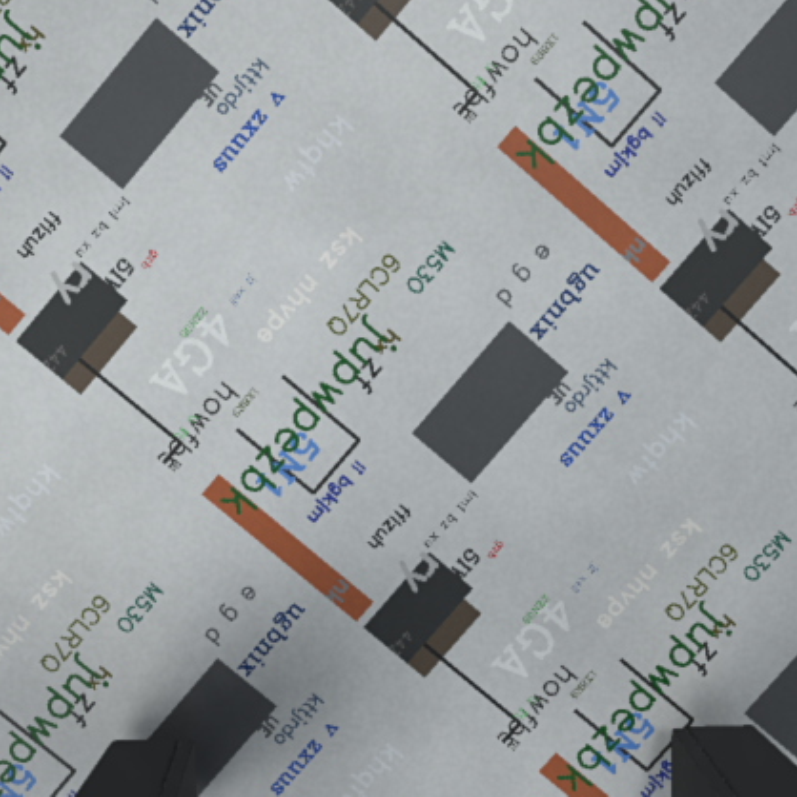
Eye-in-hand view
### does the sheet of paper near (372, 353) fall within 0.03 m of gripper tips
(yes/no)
No.

